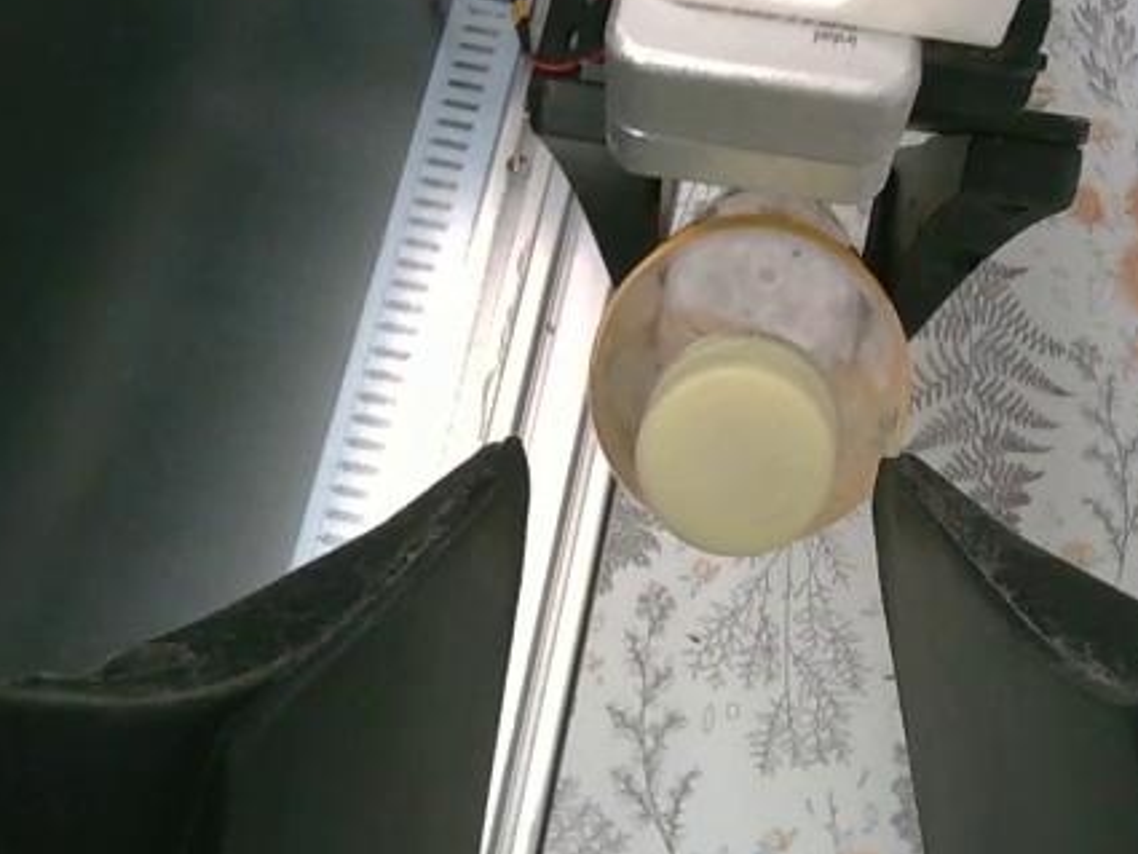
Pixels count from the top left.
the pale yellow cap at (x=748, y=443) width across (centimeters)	2.9
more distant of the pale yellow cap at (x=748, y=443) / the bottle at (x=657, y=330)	bottle
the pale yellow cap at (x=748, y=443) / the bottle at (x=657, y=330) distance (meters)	0.037
